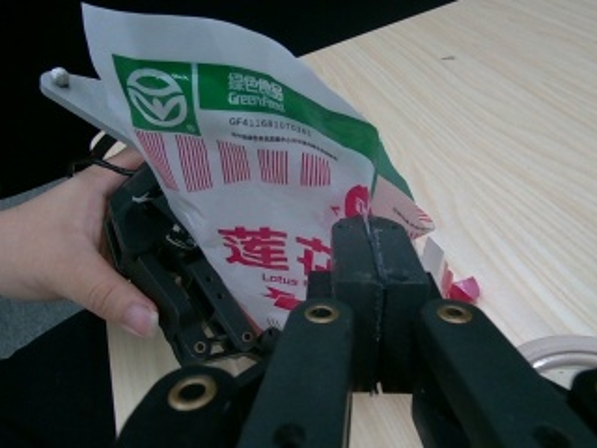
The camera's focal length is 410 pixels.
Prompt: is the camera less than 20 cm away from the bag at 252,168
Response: Yes

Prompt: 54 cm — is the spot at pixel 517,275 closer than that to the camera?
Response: Yes

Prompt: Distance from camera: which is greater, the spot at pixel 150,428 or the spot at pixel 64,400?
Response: spot at pixel 64,400

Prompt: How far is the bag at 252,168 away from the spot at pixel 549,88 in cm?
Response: 35.4

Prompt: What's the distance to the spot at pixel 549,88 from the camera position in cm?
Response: 35.5

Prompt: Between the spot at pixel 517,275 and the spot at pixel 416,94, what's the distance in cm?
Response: 21.3

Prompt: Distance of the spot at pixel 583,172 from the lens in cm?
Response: 28.7

